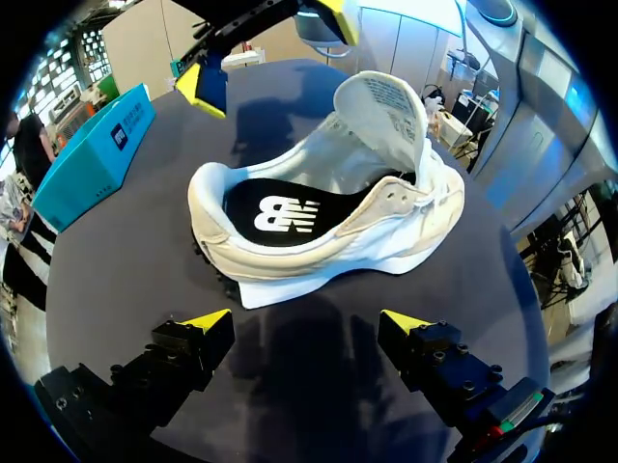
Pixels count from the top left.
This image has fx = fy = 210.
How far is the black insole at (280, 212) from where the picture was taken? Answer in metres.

0.146 metres

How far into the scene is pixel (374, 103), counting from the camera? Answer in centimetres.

10.8 centimetres

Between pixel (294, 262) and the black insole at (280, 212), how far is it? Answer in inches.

1.7 inches

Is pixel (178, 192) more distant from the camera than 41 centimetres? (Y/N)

N

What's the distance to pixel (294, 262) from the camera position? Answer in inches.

4.6 inches

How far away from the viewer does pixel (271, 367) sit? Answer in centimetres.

15.2 centimetres

